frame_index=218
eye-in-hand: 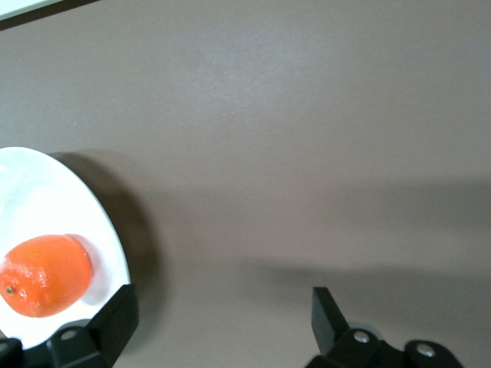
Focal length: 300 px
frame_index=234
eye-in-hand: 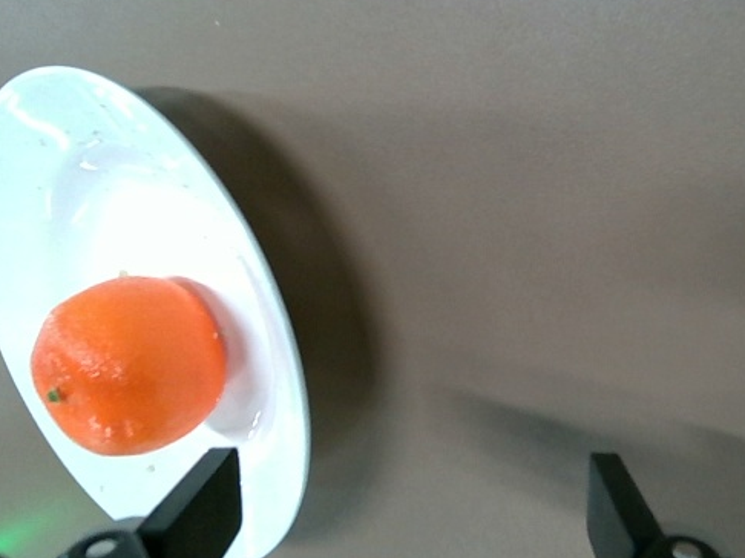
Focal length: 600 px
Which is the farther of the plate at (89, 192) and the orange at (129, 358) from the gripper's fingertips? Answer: the plate
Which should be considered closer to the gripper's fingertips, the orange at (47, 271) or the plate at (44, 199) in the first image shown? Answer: the orange
